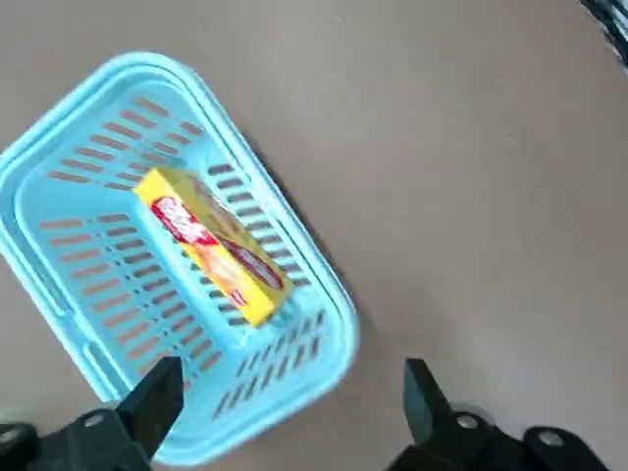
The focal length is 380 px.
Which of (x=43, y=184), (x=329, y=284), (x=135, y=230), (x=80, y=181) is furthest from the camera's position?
(x=135, y=230)

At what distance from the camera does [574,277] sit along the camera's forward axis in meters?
0.447

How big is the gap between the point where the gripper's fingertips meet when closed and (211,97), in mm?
237

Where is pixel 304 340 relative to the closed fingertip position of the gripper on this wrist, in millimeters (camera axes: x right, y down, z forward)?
(-3, 54, 246)

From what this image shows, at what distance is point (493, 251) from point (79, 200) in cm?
47.8

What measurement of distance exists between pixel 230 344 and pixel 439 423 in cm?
44.0

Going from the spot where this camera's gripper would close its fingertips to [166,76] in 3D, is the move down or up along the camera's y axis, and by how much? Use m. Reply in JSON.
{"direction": "up", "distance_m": 0.184}

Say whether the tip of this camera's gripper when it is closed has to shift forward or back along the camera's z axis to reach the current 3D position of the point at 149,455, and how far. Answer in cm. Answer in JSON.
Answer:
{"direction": "back", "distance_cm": 4.2}

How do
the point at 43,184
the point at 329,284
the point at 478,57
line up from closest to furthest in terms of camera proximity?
the point at 329,284, the point at 43,184, the point at 478,57

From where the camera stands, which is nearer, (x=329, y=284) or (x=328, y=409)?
(x=329, y=284)

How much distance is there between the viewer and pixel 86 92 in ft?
1.026

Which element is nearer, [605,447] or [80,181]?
[80,181]

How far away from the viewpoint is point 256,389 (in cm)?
36.8

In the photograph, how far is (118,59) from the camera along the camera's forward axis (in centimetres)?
30.6

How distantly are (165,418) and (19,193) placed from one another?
33.2 cm

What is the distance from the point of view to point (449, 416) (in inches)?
3.96

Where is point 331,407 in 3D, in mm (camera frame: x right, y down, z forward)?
(20, 219, 498)

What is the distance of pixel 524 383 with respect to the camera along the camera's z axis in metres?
0.464

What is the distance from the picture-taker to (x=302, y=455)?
1.670ft

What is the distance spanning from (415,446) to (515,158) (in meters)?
0.443

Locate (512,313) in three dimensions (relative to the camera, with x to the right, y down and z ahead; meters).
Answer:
(0.239, 0.088, 0.459)

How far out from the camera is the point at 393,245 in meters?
0.470

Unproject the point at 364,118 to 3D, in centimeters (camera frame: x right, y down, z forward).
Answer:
(5.9, -14.9, 46.1)

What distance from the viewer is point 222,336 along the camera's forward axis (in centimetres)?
50.6

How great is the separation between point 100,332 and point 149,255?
14.5 centimetres

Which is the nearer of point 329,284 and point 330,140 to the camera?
point 329,284

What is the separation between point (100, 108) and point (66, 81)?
248 millimetres
